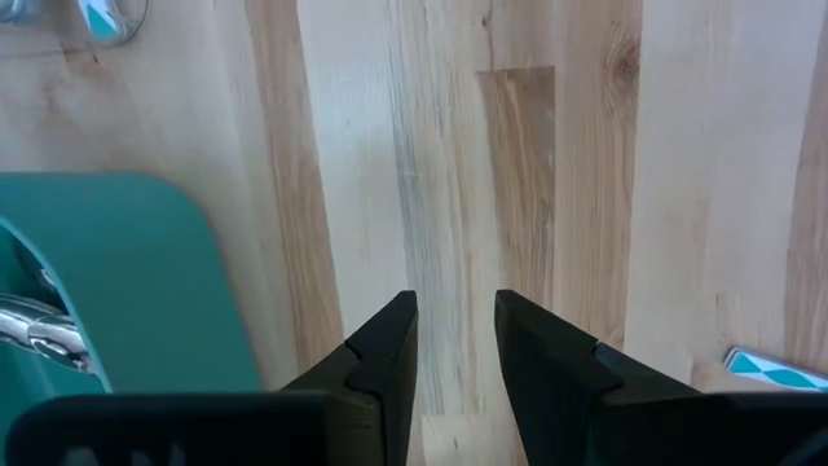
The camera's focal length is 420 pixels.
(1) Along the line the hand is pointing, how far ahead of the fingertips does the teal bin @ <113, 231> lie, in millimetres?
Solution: 58
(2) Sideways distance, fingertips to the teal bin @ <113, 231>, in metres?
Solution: 0.131 to the left
